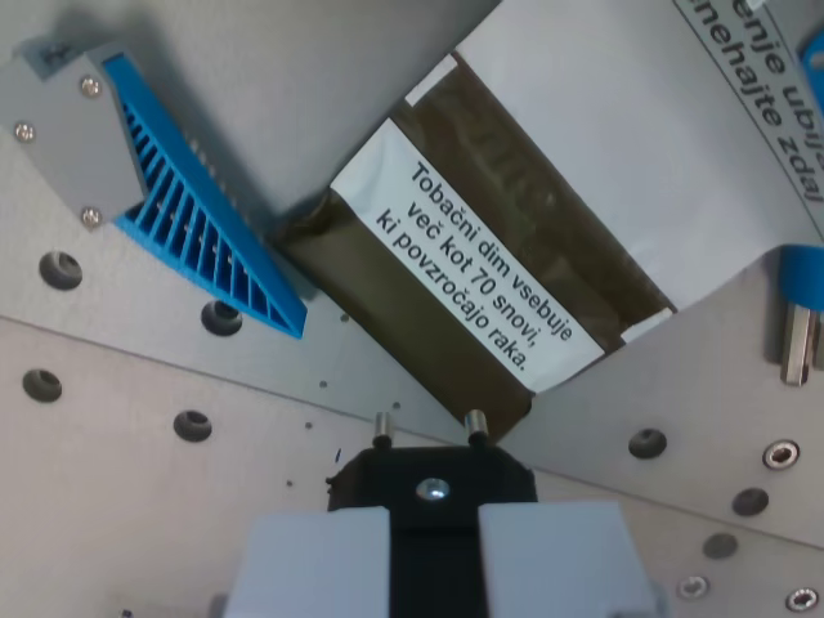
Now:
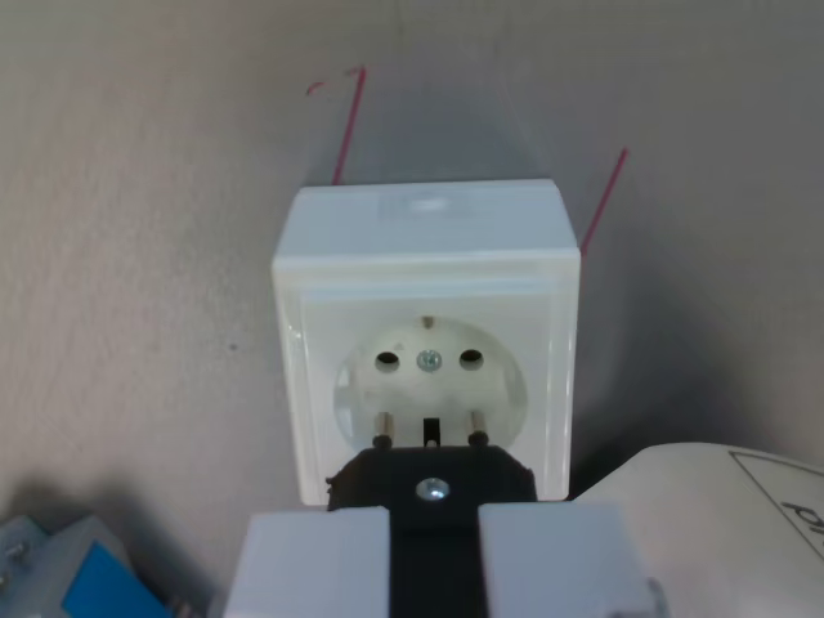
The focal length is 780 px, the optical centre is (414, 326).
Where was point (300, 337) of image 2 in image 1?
out of view
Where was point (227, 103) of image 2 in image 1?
out of view
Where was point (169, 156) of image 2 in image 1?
out of view
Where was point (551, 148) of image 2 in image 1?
out of view
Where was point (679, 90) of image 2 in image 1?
out of view
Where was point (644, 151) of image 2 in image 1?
out of view
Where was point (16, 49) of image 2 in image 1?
out of view
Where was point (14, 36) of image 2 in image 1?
out of view
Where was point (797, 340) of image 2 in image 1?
out of view
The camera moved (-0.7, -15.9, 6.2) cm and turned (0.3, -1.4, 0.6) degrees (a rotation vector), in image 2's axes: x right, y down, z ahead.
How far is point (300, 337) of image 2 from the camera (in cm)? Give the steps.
Same point in image 1: out of view, so can't triangulate
Depth ≈ 15.4 cm
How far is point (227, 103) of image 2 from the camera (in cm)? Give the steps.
Same point in image 1: out of view, so can't triangulate
Depth ≈ 18.3 cm
